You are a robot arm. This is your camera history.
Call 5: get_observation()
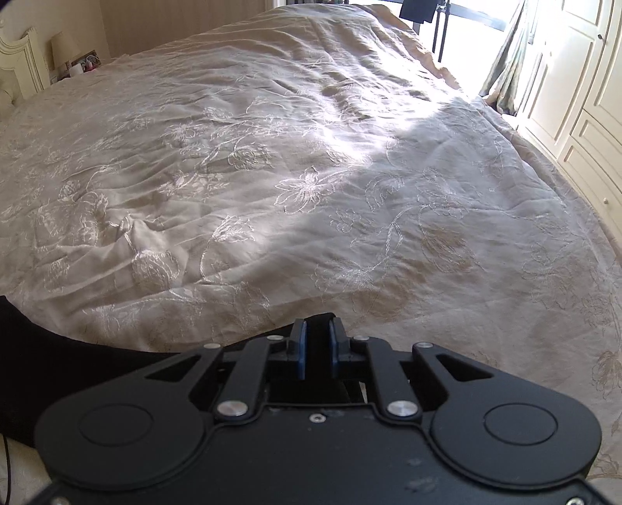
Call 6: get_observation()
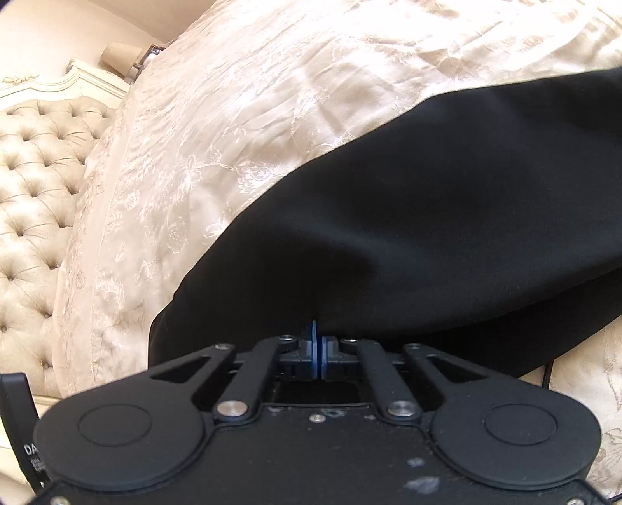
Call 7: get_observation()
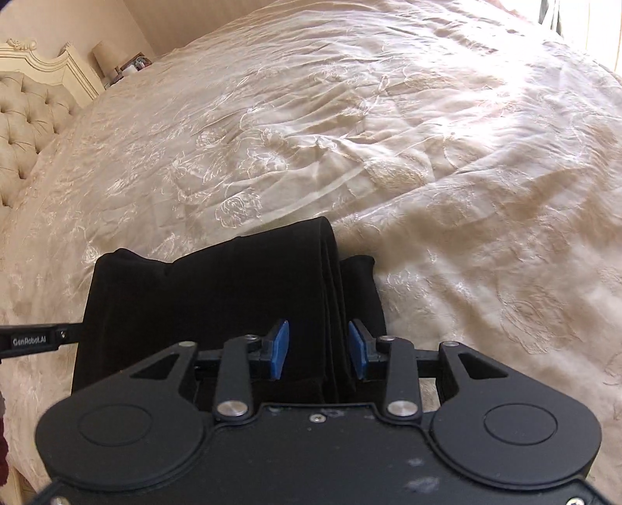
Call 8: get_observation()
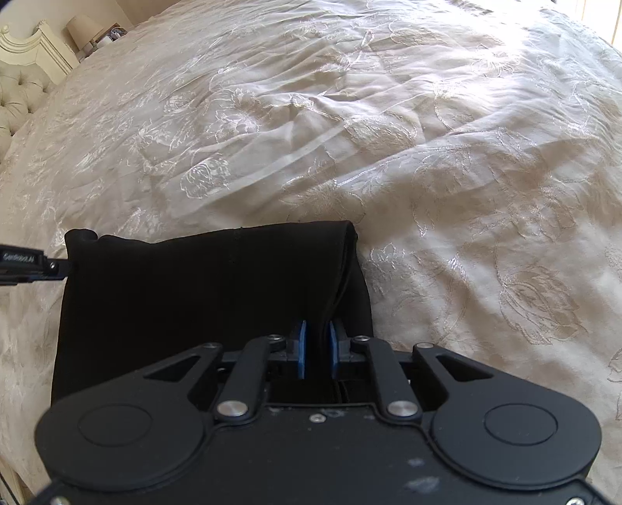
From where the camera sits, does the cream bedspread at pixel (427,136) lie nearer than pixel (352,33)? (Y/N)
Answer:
Y
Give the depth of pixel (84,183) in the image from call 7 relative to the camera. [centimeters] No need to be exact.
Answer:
~57 centimeters
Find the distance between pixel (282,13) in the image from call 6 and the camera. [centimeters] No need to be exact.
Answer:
~44 centimeters
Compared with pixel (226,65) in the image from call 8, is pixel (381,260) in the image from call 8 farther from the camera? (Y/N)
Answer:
N
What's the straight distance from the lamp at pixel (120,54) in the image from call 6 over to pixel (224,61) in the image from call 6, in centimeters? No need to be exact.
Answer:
~154 centimeters
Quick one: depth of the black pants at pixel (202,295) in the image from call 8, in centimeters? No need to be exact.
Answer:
~17 centimeters
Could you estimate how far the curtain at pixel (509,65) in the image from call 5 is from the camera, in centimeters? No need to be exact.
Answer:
~169 centimeters
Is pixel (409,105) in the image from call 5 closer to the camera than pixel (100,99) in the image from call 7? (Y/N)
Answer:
Y
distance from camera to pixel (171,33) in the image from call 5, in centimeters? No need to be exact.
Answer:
~163 centimeters
